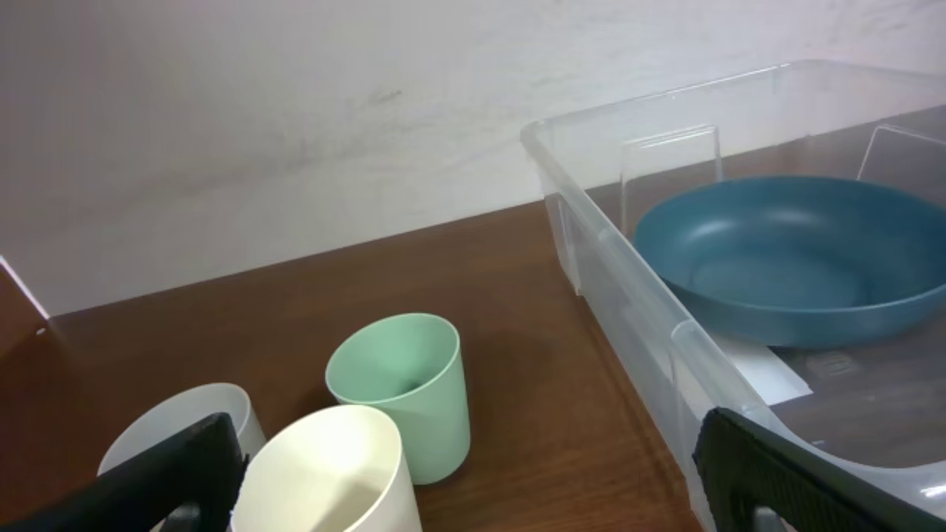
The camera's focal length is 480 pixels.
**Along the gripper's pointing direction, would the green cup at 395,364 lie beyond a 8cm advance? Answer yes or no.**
yes

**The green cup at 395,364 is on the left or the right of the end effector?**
left

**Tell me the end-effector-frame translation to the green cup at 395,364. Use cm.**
5.2cm to the left, 12.6cm down, 18.8cm forward

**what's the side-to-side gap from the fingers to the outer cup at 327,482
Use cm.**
7.8cm to the left

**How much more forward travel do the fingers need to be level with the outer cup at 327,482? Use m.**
0.107m

